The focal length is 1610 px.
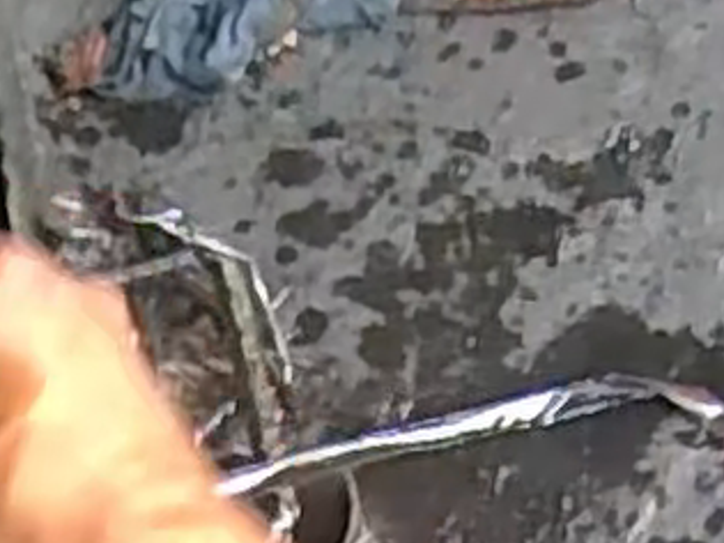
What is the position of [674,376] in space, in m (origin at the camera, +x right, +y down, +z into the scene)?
(0.121, 0.041, 0.615)

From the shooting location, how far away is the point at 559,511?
1.955ft

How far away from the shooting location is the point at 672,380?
0.612 metres

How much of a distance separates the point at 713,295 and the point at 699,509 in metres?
0.095

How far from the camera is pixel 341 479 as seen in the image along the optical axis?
1.944 feet

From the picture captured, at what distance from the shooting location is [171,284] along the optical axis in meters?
0.655

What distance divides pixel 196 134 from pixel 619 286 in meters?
0.200

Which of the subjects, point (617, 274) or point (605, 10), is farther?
point (605, 10)

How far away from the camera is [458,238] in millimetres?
666

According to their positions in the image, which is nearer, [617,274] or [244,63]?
[617,274]

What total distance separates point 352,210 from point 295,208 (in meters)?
0.024

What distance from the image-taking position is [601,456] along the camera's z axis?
23.73 inches

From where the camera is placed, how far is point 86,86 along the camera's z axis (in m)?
0.734

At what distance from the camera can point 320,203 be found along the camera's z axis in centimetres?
68.9

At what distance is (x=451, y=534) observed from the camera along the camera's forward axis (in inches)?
23.60

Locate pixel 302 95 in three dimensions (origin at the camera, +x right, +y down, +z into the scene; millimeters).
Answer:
(-25, -77, 716)

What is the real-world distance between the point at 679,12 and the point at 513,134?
3.80 inches

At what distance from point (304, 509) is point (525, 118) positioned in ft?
0.678

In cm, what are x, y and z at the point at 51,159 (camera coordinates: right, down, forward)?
(-13.2, -4.8, 71.8)

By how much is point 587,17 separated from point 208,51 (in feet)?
0.545
